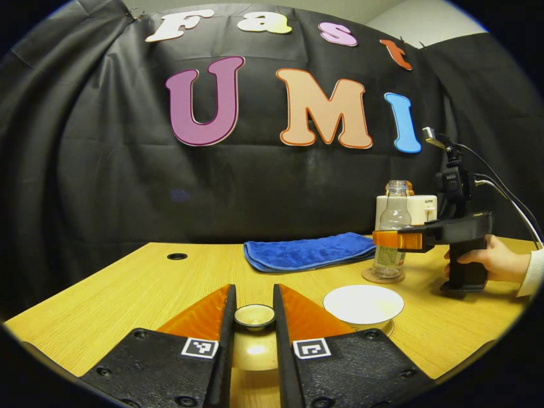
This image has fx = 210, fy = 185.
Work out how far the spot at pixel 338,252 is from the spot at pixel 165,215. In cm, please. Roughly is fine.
50 cm
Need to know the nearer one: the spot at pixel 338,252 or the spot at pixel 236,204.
the spot at pixel 338,252
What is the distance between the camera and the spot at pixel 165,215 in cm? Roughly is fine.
57 cm
